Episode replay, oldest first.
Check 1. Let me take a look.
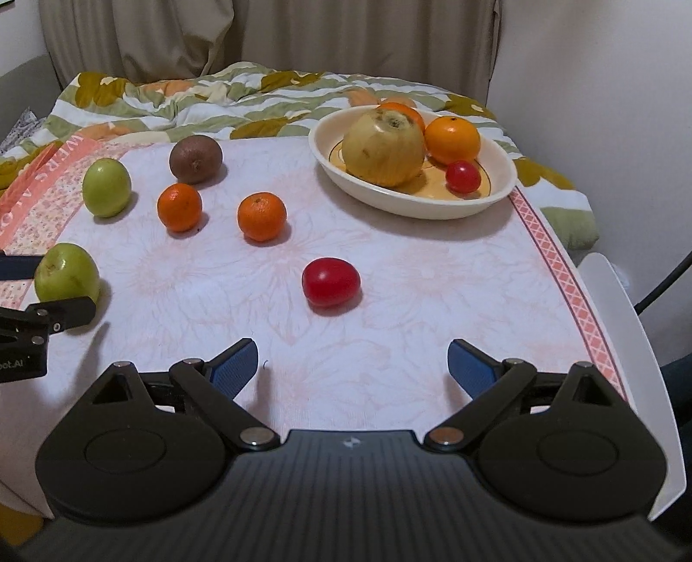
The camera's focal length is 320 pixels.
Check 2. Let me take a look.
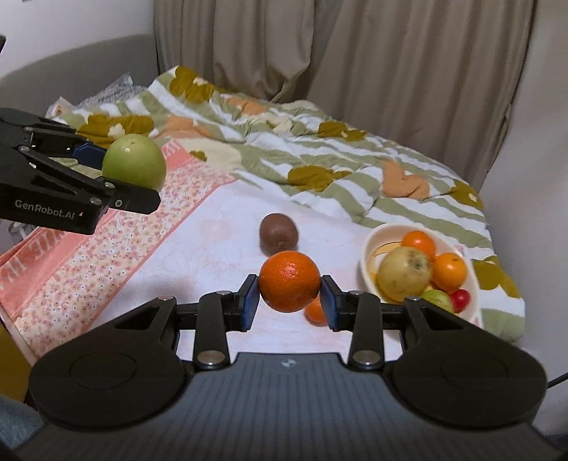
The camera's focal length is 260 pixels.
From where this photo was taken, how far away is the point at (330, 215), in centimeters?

67.4cm

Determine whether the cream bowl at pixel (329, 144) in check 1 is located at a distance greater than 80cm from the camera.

Nope

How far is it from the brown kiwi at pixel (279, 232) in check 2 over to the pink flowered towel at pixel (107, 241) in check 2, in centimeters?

25.0cm

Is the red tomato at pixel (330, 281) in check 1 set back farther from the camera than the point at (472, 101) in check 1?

Nope

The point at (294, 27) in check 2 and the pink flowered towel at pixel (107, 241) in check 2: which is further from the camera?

The point at (294, 27) in check 2

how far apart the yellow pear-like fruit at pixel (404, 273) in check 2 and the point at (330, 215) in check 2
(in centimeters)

39.5cm

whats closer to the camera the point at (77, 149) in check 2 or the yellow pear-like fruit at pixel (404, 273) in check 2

The point at (77, 149) in check 2

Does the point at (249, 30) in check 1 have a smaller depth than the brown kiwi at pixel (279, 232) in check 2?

Nope

